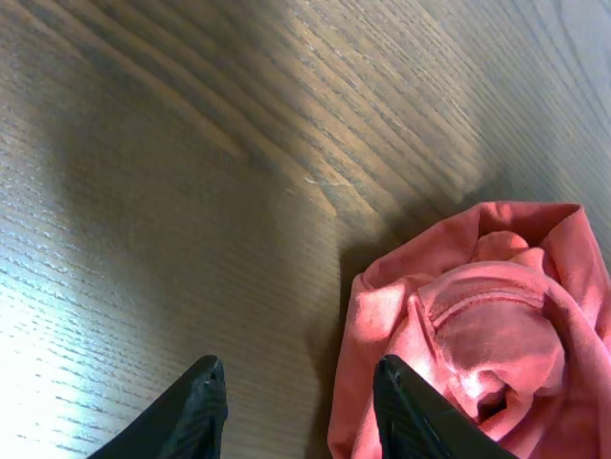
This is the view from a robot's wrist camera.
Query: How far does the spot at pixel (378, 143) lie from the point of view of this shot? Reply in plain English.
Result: Around 243 millimeters.
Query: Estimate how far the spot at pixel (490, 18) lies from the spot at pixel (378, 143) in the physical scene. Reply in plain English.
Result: Roughly 135 millimeters.
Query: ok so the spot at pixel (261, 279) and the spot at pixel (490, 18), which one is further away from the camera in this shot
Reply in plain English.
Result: the spot at pixel (490, 18)
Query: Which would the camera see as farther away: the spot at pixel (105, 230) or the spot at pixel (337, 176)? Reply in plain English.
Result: the spot at pixel (337, 176)
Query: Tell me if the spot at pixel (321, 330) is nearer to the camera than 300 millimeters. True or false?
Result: true
